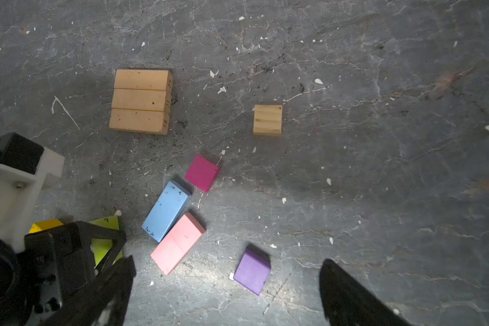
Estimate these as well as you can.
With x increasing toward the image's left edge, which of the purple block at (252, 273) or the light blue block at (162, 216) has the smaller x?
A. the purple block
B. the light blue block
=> A
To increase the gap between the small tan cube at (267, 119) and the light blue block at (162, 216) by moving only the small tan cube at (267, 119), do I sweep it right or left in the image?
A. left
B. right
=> B
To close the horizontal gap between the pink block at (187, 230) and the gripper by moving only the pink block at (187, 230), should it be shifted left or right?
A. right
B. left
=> A
